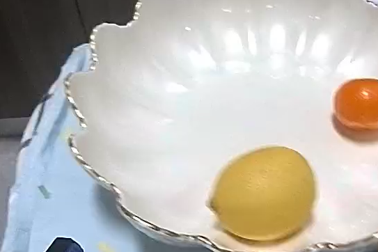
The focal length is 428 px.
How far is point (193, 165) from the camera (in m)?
0.305
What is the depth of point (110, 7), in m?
0.732
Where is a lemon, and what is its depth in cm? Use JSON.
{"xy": [264, 193], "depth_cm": 22.8}
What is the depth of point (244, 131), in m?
0.329
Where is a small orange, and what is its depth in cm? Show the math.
Pixel: (364, 104)
Edge pixels: (364, 78), (364, 133)
Apparent size = 133 - 78 = 55 px
True size ≈ 4.1 cm
Depth = focal length × true size / apparent size = 428 × 4.1 / 55 = 31.9 cm
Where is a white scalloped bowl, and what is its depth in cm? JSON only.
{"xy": [173, 99], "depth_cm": 34.7}
